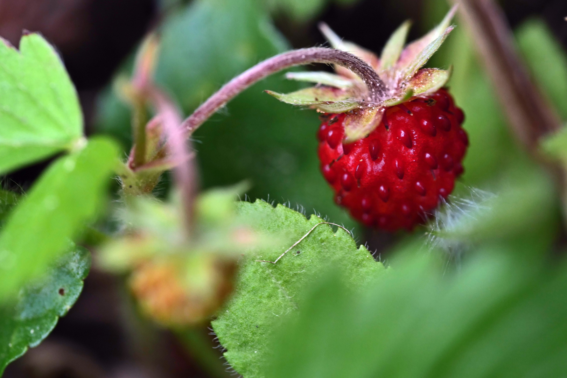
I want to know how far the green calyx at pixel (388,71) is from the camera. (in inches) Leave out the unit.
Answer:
2.7
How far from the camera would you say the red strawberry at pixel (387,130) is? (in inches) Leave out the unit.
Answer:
2.6
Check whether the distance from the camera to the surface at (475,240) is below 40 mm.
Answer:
no
